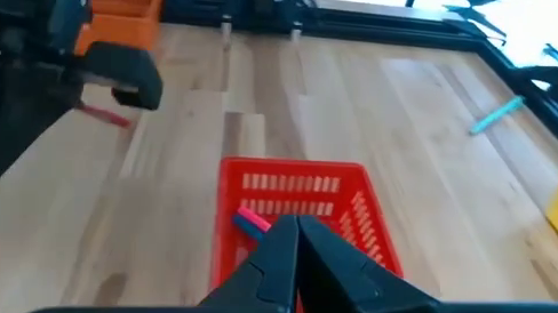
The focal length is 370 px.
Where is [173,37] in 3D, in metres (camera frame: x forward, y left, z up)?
(0.530, 0.152, 0.172)

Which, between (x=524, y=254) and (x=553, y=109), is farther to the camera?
(x=553, y=109)

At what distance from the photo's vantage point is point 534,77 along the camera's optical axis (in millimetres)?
535

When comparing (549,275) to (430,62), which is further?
(430,62)

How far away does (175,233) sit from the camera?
0.286 metres

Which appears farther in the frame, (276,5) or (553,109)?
(276,5)

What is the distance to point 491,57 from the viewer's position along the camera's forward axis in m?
0.599

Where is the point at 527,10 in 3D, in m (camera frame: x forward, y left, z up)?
(3.238, -2.112, 1.241)

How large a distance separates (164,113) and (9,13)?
0.210 metres

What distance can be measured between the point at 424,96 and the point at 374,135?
5.11 inches

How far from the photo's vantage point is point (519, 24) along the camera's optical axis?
10.344 ft

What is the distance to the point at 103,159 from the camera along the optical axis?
1.096 ft

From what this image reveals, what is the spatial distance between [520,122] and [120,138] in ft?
1.571

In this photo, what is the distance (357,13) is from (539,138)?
1.130 feet

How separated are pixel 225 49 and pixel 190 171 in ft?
0.811

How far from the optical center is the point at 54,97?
229 millimetres

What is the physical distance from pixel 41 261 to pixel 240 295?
256 millimetres

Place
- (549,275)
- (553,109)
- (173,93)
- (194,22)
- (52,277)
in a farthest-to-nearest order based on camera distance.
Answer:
(194,22), (553,109), (173,93), (549,275), (52,277)

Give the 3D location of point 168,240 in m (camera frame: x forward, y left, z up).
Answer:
(0.280, 0.085, -0.065)

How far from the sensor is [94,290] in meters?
0.243

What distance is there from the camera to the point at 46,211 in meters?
0.283

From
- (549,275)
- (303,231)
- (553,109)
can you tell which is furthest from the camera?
(553,109)

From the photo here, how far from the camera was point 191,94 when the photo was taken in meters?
0.430
